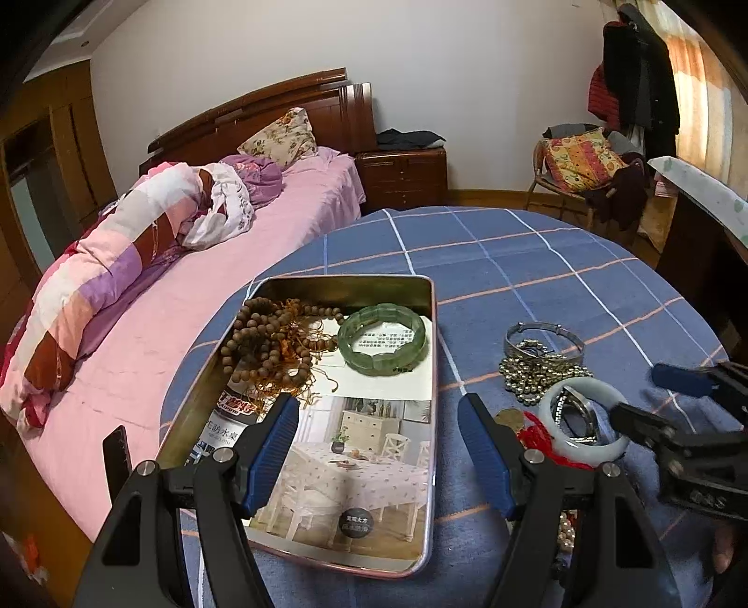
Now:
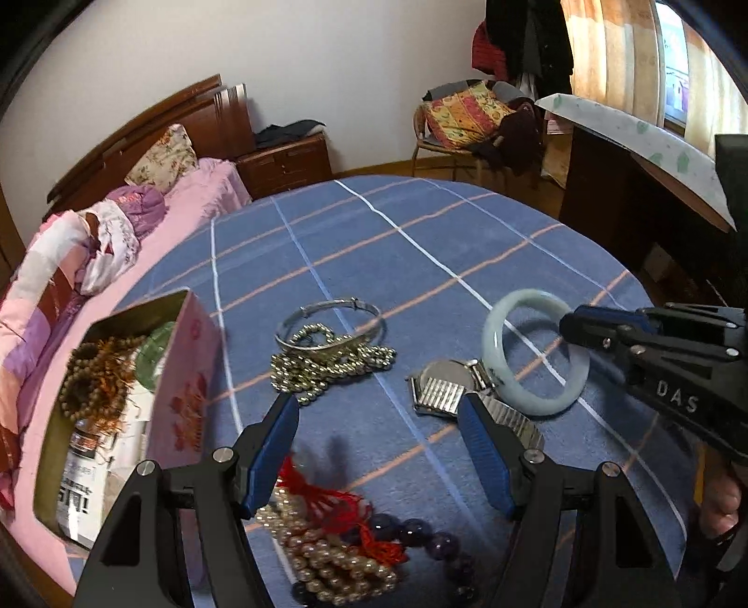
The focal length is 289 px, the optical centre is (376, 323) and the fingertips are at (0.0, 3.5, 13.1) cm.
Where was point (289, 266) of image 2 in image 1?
[492, 281]
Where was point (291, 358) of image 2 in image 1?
[523, 364]
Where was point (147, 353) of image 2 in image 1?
[349, 327]
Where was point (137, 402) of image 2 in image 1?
[332, 375]
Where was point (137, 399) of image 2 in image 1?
[331, 372]
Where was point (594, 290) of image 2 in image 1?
[702, 356]
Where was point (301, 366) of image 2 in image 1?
[532, 373]
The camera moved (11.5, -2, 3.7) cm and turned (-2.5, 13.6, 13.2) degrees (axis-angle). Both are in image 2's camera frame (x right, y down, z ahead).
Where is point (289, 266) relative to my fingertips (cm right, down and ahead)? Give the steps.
Match in image 1: (492, 281)
Lens distortion: too large to triangulate
Depth ≈ 25.2 cm
Right of the camera ≈ -8.0 cm
Down from the camera ≈ -5.2 cm
Offset = (right, down, depth) - fingertips = (-8.0, -5.2, 25.2) - (0.0, 3.5, 13.1) = (-8.0, -8.7, 12.1) cm
Is that point where the fingertips would close? no
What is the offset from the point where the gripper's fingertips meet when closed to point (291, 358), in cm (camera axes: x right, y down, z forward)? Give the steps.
Match in image 1: (523, 364)
Lens distortion: too large to triangulate
Depth ≈ 17.0 cm
Right of the camera ≈ -5.2 cm
Down from the camera ≈ 2.2 cm
Offset = (right, down, depth) - fingertips = (-5.2, 2.2, 17.0) - (0.0, 3.5, 13.1) = (-5.2, -1.3, 3.9) cm
Is that point where the fingertips would close? no
